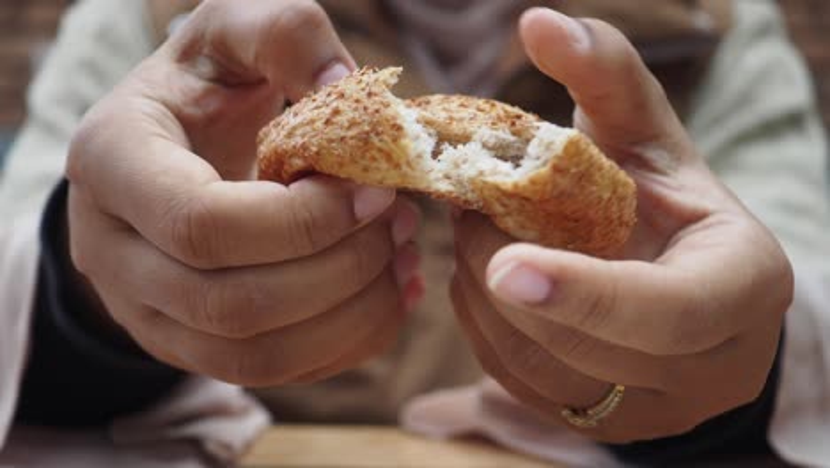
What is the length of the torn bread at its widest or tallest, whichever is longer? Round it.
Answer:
0.10 meters
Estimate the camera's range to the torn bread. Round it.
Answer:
0.38 meters
